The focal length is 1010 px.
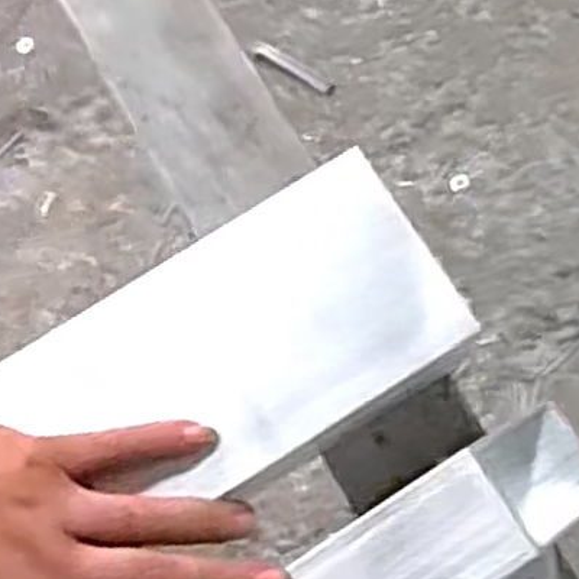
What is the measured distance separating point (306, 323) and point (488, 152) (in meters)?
0.623

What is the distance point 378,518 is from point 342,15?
0.770 m

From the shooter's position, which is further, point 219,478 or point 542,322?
point 542,322

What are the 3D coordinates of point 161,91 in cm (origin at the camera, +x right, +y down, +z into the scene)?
(-7.5, -11.5, 58.8)

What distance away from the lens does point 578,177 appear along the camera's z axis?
39.65 inches

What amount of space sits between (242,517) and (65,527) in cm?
7.3

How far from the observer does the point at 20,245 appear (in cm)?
106.0

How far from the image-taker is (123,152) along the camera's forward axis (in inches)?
42.43

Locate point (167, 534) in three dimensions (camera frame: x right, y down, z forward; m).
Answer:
(-0.050, 0.099, 0.417)

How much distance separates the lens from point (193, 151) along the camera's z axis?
58.1 centimetres

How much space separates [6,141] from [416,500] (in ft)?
2.576

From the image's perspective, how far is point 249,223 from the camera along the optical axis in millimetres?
450

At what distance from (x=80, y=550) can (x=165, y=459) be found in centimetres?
5.0

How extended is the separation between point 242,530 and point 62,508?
0.075 m

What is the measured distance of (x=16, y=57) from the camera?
1099 mm

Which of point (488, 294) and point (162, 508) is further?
point (488, 294)

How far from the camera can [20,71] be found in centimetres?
109.7

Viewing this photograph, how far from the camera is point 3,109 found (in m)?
1.079

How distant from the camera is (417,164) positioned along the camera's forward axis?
1024mm

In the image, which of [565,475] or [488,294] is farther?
[488,294]

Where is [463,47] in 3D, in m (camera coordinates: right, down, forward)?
(0.182, -0.253, 1.045)
